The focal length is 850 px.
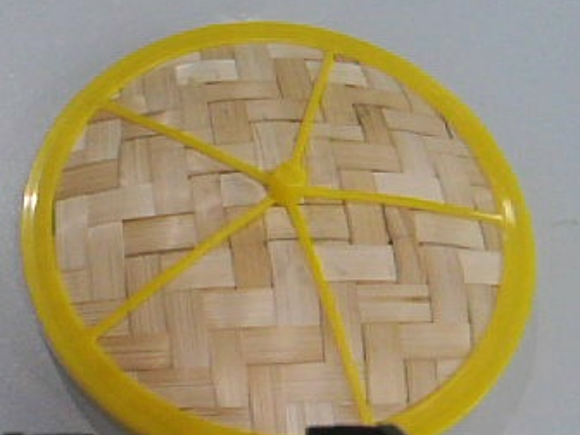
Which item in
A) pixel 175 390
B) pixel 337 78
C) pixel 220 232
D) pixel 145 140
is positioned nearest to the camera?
pixel 175 390

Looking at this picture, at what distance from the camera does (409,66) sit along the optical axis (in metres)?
0.428

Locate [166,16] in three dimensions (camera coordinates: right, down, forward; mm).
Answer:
(-65, -105, 446)

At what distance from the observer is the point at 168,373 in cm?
32.7

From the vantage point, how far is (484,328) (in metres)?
0.360

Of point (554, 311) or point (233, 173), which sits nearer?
point (233, 173)

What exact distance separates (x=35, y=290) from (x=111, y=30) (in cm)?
15.9

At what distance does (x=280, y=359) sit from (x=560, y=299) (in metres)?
0.142

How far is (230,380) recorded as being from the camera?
1.074ft

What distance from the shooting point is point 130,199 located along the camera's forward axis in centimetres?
35.6

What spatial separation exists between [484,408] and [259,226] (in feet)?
0.400

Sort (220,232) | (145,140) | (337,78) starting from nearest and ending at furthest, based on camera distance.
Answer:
(220,232)
(145,140)
(337,78)

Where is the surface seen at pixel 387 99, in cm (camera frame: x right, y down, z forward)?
(4.5, -5.5, 40.8)

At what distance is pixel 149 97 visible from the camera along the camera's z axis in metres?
0.389

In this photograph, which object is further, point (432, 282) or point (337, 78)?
point (337, 78)

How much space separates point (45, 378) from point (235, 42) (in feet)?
0.607

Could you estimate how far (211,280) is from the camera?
1.111ft

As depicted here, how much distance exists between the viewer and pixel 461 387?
348mm

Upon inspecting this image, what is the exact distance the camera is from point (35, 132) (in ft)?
1.307

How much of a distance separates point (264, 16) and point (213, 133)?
110 mm

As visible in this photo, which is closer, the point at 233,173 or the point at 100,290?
the point at 100,290

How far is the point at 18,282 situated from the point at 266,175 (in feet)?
0.385

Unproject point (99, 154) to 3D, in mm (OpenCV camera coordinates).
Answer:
(-84, -28, 370)
